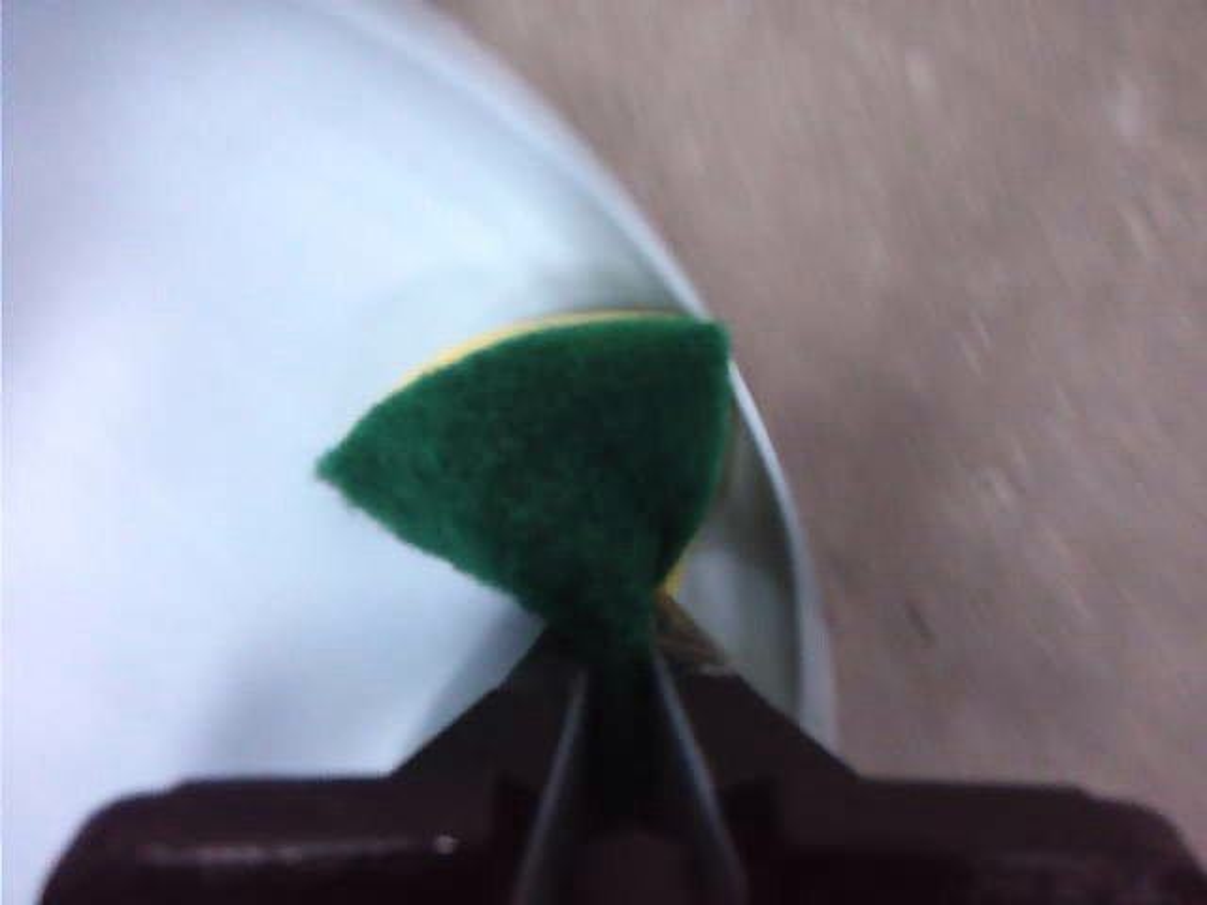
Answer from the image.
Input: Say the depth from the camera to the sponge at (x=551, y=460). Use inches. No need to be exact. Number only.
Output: 5
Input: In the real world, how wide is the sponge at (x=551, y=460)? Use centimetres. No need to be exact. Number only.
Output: 5
